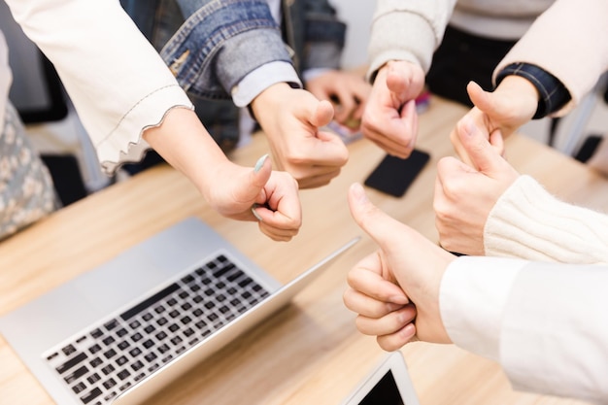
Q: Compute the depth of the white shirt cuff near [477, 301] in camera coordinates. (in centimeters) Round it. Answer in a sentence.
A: The white shirt cuff near [477, 301] sits 78 cm from the camera.
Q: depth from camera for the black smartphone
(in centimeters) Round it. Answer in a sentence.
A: The camera is separated from the black smartphone by 122 cm.
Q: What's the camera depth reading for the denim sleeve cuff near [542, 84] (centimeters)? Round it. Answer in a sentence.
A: The denim sleeve cuff near [542, 84] sits 105 cm from the camera.
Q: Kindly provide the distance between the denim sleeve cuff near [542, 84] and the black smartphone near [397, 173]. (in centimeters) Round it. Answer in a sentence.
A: The black smartphone near [397, 173] lies at a distance from the denim sleeve cuff near [542, 84] of about 26 cm.
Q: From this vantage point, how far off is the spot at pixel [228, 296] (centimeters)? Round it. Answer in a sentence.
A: The camera is separated from the spot at pixel [228, 296] by 100 cm.
